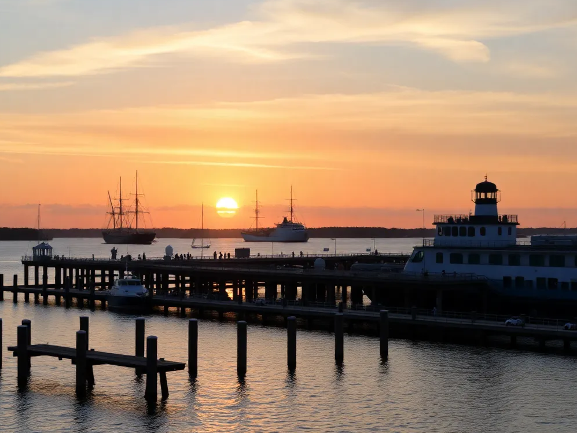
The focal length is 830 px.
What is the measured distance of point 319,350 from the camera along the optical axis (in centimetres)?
6211

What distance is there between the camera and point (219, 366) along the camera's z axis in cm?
5617

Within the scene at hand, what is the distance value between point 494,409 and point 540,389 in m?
5.58

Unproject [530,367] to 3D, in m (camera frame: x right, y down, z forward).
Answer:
(16.12, 10.06, 54.96)

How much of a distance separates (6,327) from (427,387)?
46.5 meters

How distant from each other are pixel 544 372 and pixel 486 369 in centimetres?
367

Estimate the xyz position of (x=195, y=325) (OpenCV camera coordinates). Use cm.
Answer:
(-564, 657, 4979)

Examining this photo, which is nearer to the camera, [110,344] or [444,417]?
[444,417]

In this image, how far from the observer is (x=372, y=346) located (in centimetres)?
6372

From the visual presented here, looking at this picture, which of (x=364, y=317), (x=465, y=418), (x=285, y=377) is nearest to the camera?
(x=465, y=418)

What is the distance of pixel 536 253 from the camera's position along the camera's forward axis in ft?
239

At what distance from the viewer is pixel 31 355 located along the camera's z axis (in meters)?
50.1

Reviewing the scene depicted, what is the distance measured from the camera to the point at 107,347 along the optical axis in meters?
65.7

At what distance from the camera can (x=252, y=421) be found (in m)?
42.7

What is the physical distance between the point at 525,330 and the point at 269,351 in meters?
18.7

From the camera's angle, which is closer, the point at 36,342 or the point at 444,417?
the point at 444,417

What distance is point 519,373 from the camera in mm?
53291

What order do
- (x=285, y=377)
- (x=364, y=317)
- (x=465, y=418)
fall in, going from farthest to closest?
(x=364, y=317) > (x=285, y=377) > (x=465, y=418)

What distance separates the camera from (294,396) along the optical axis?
47.8 m

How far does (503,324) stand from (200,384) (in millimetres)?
24810

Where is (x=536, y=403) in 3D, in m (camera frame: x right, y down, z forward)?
(13.80, 10.43, 46.06)

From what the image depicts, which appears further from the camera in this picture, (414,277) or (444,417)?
(414,277)

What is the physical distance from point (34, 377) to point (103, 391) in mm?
6479
